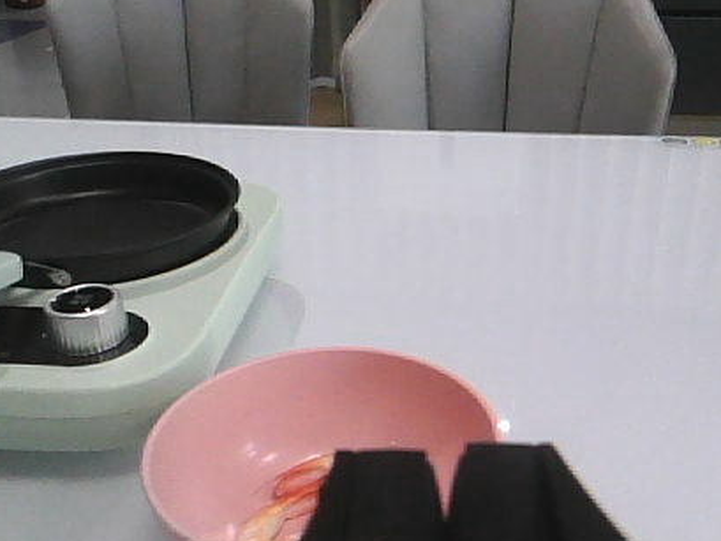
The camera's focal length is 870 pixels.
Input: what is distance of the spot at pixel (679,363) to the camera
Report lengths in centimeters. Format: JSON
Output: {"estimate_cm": 48.2}
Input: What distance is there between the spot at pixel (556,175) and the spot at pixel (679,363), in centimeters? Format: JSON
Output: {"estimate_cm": 32.2}
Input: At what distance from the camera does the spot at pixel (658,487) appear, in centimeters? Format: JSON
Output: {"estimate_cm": 38.8}
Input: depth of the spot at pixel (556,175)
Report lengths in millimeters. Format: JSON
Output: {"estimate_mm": 773}
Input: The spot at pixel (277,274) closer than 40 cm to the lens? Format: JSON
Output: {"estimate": false}
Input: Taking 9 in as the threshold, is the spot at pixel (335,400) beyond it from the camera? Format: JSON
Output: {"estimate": true}
